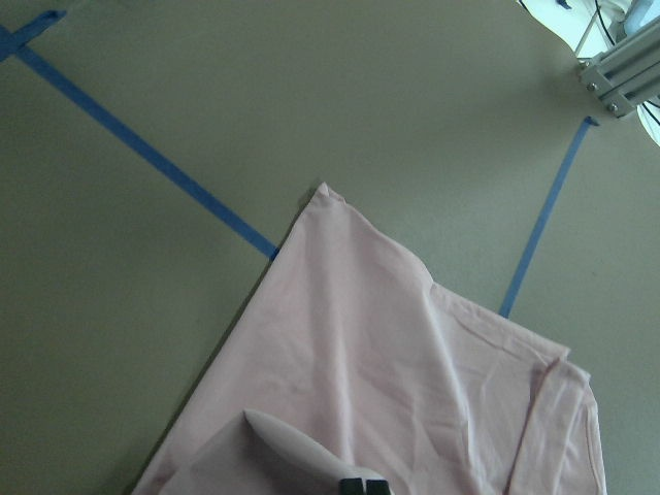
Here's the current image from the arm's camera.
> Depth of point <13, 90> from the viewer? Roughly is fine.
30cm
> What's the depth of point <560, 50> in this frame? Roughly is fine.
53cm
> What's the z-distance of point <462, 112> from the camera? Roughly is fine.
45cm
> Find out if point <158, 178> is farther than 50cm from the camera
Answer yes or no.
no
